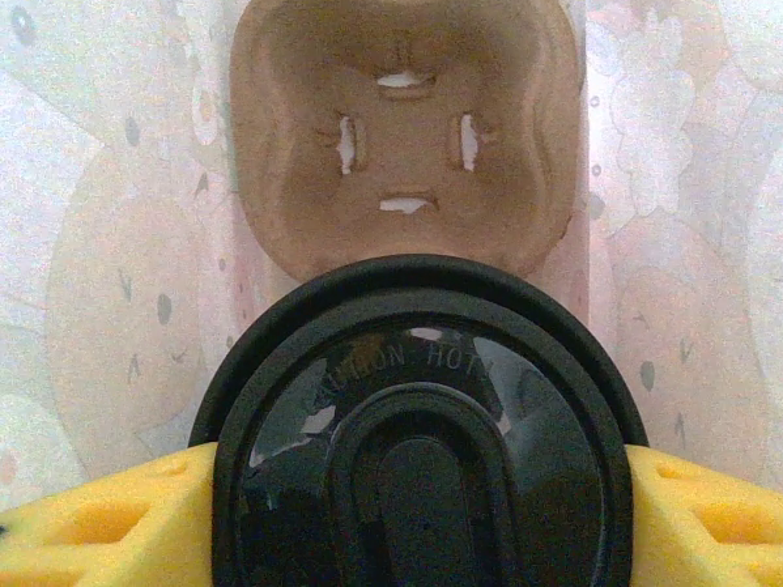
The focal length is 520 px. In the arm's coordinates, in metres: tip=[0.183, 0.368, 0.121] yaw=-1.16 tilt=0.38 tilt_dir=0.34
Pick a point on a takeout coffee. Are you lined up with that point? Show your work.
Takeout coffee: at (418, 456)
Spot straight below the gripper: (420, 473)
Error right in the picture ≈ 0.000 m
Error up in the picture ≈ 0.009 m
Picture right, in the arm's axes = (cos(yaw), sin(yaw)) = (cos(-1.16), sin(-1.16)) = (0.399, -0.917)
Picture up, in the arm's axes = (-sin(yaw), cos(yaw)) = (0.917, 0.399)
Move = error right × picture right + error up × picture up = 0.000 × (0.399, -0.917) + 0.009 × (0.917, 0.399) = (0.008, 0.004) m
Goal = tip + move = (0.183, 0.368) + (0.008, 0.004) = (0.191, 0.372) m
Distance to move = √(0.008² + 0.004²) = 0.009 m
Lined up (within 0.02 m)? 0.009 < 0.02, so yes
